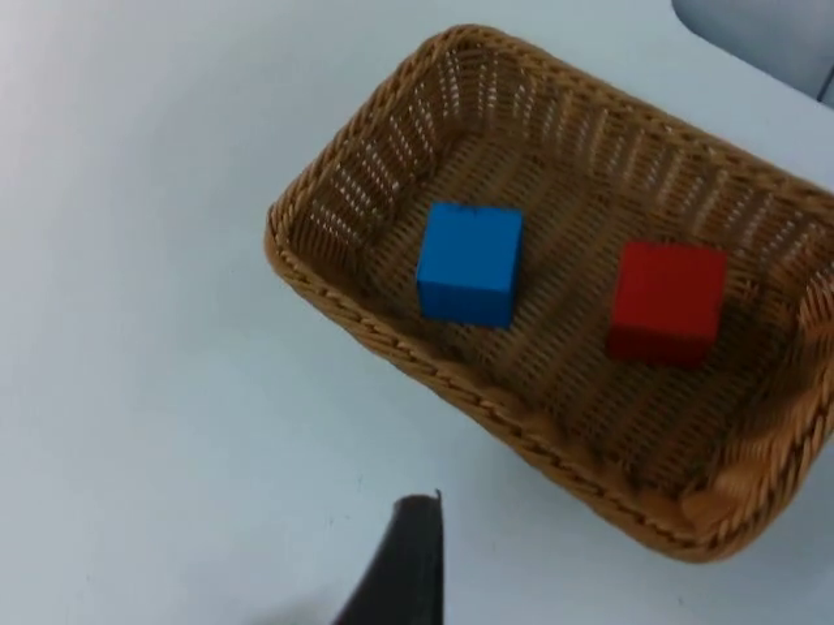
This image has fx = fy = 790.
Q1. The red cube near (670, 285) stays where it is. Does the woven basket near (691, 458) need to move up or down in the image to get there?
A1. Up.

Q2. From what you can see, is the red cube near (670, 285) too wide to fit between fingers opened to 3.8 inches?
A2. No.

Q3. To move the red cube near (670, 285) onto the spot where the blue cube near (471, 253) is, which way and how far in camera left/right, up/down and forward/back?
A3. Left: 3.8 inches, up: 0.7 inches, forward: 0.8 inches.

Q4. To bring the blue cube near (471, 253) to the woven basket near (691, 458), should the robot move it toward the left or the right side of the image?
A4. Right.

